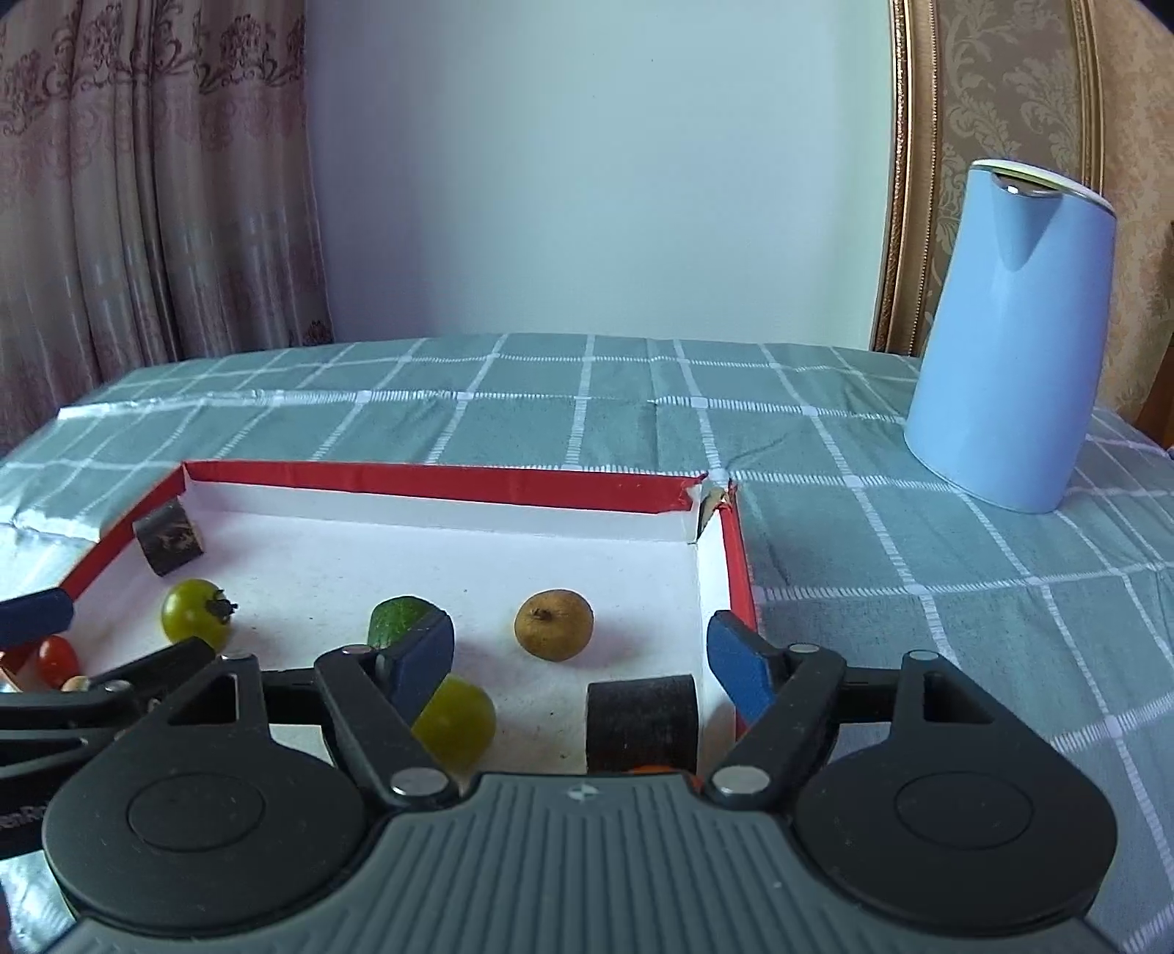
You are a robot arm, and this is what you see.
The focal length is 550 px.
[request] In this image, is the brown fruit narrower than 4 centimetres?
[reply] yes
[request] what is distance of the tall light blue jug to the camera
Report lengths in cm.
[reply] ~26.4 centimetres
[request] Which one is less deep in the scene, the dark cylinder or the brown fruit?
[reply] the dark cylinder
